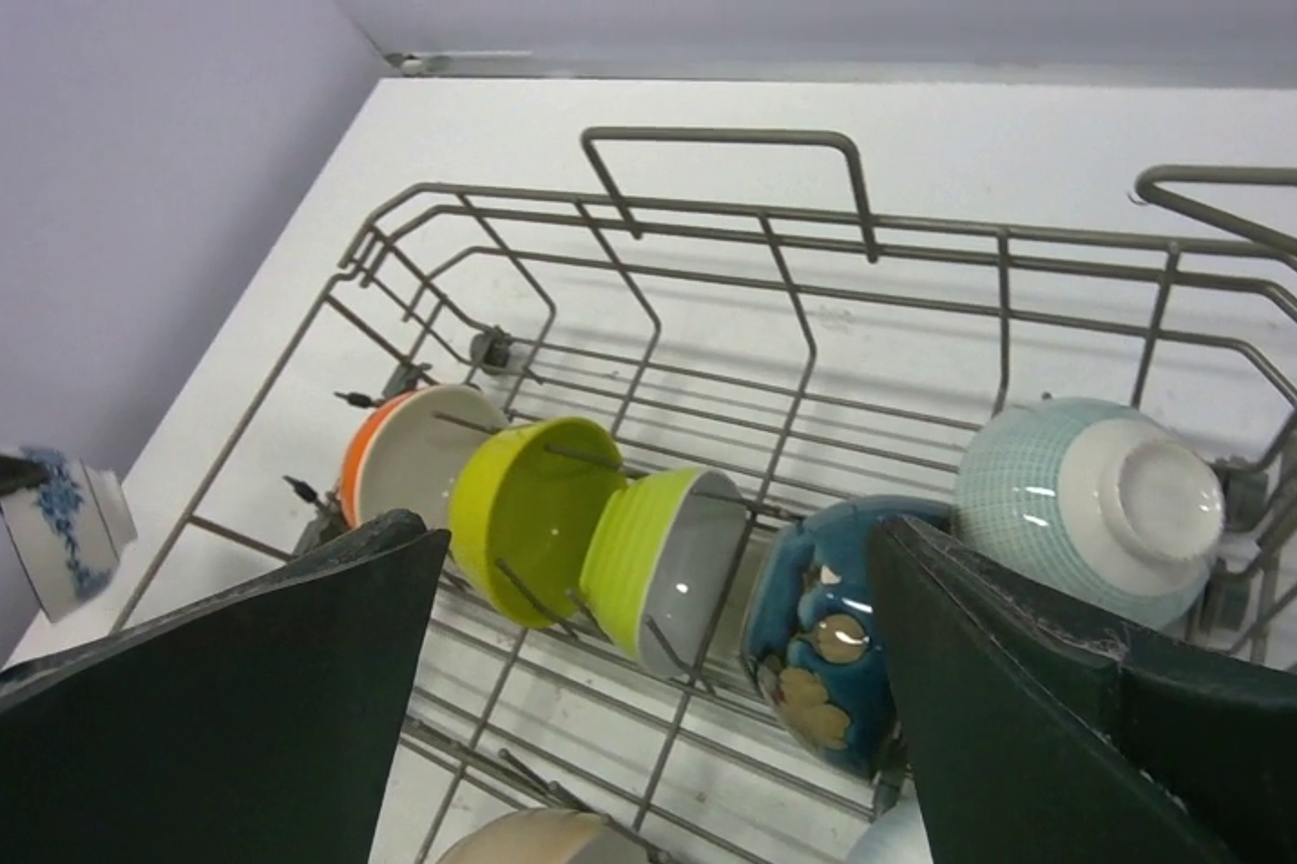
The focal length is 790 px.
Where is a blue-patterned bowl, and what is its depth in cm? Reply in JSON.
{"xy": [812, 651], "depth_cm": 29.8}
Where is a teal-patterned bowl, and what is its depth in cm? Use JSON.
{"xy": [1089, 499], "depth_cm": 30.1}
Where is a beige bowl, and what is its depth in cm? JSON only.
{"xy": [571, 832], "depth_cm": 31.4}
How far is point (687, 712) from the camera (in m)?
0.439
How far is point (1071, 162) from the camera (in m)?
0.500
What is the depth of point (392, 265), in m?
0.713
